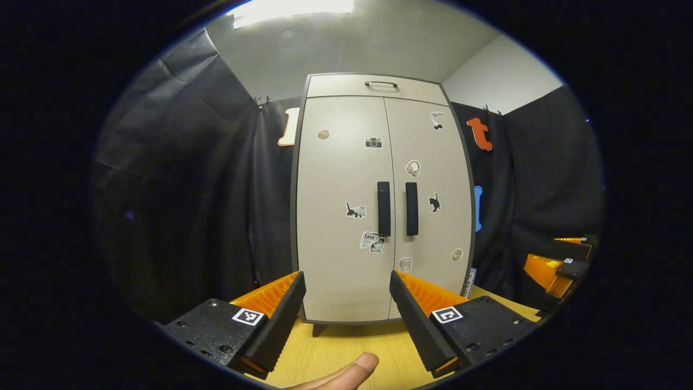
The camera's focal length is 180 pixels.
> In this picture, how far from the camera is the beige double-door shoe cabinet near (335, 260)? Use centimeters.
40.6cm
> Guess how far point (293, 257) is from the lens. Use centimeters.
40.6cm
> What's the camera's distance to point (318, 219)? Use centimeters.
41.2cm
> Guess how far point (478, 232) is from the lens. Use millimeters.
801mm
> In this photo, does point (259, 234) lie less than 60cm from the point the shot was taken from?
no
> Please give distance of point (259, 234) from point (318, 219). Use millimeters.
594mm
